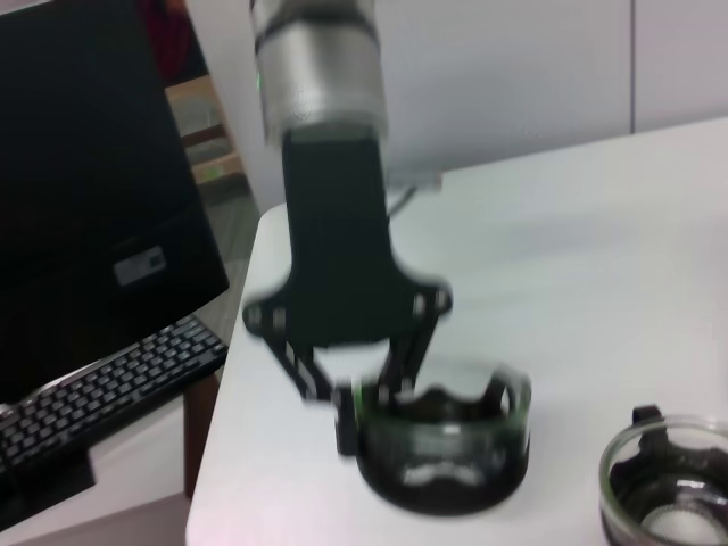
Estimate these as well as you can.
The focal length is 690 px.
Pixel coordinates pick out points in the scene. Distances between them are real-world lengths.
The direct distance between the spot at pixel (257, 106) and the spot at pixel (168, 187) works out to 4.9 in.
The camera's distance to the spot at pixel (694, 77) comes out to 26.0 in.
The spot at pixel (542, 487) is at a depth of 14.5 in.
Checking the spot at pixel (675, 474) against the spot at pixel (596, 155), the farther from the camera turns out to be the spot at pixel (596, 155).
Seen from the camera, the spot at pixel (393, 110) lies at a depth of 27.4 in.
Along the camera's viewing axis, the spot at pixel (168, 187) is 27.0 in out.
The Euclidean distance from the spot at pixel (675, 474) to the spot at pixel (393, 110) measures 18.1 in.
